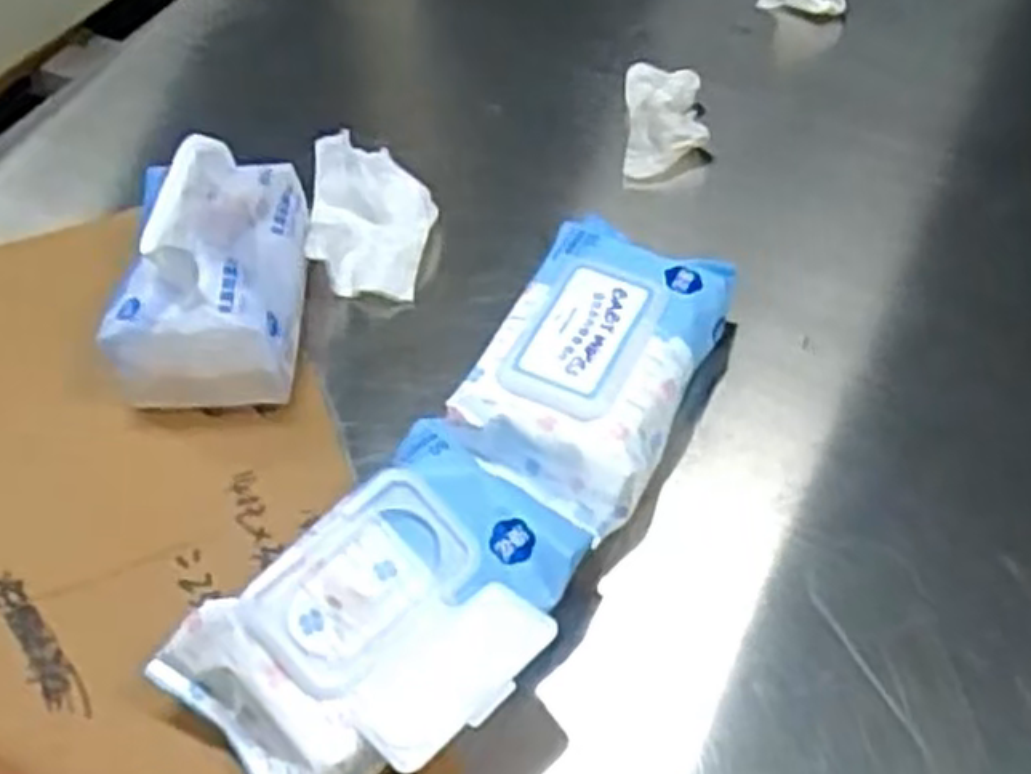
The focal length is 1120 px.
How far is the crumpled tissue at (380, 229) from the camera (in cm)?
72.3
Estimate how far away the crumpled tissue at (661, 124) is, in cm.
78.2
